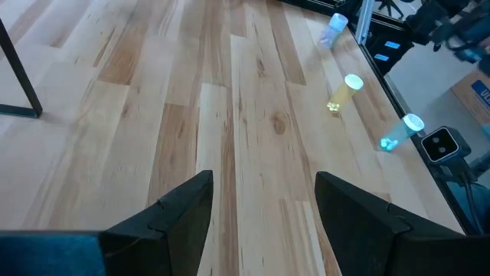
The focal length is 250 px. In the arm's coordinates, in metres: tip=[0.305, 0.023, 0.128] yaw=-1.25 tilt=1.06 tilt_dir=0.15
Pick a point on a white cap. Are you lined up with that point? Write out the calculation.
White cap: at (412, 119)
Where the gripper would land if lowered straight down: (211, 262)
Error right in the image ≈ 0.257 m
Error up in the image ≈ 0.187 m
Image right, in the arm's axes = (cos(yaw), sin(yaw)) = (cos(-1.25), sin(-1.25)) = (0.315, -0.949)
Image up, in the arm's axes = (-sin(yaw), cos(yaw)) = (0.949, 0.315)
Move = error right × image right + error up × image up = 0.257 × (0.315, -0.949) + 0.187 × (0.949, 0.315) = (0.258, -0.185) m
Goal = tip + move = (0.305, 0.023) + (0.258, -0.185) = (0.563, -0.162) m
Distance to move = √(0.258² + (-0.185)²) = 0.317 m
Lined up (within 0.02 m)? 0.317 ≥ 0.02, so no
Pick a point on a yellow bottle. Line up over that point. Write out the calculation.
Yellow bottle: at (351, 87)
Where the gripper would land if lowered straight down: (211, 262)
Error right in the image ≈ 0.172 m
Error up in the image ≈ 0.232 m
Image right, in the arm's axes = (cos(yaw), sin(yaw)) = (cos(-1.25), sin(-1.25)) = (0.315, -0.949)
Image up, in the arm's axes = (-sin(yaw), cos(yaw)) = (0.949, 0.315)
Move = error right × image right + error up × image up = 0.172 × (0.315, -0.949) + 0.232 × (0.949, 0.315) = (0.274, -0.090) m
Goal = tip + move = (0.305, 0.023) + (0.274, -0.090) = (0.579, -0.067) m
Distance to move = √(0.274² + (-0.090)²) = 0.288 m
Lined up to begin with (within 0.02 m)? 0.288 ≥ 0.02, so no
